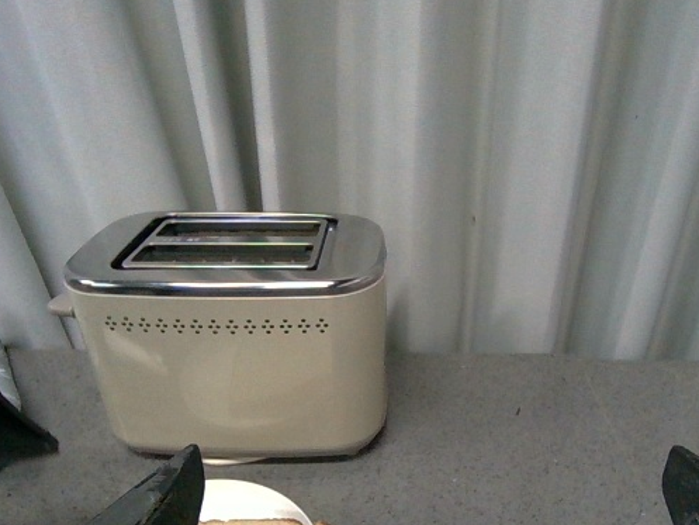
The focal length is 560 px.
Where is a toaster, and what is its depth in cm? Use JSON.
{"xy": [232, 327], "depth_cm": 41.7}
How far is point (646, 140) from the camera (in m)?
0.557
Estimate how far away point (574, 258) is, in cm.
61.5
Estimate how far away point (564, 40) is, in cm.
49.2
